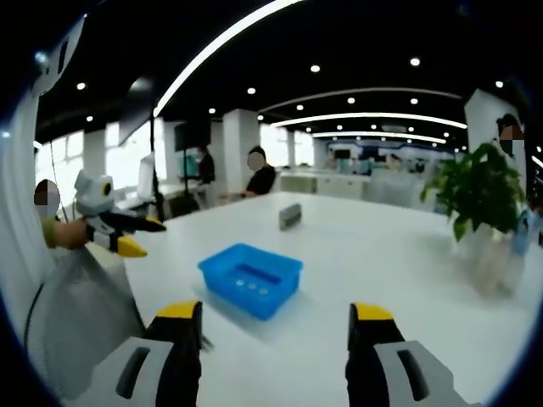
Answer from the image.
Which is more close to camera, the spot at pixel 402,220 or the spot at pixel 371,164? The spot at pixel 402,220
Which is more close to camera, the container at 251,284 or the spot at pixel 160,89? The container at 251,284
Which is more close to camera, the spot at pixel 302,365 or the spot at pixel 272,157? The spot at pixel 302,365
Which is more close to camera, the spot at pixel 147,134 or the spot at pixel 149,89? The spot at pixel 149,89
How far does the spot at pixel 147,134 sit from the container at 251,284, in metres? 4.48m
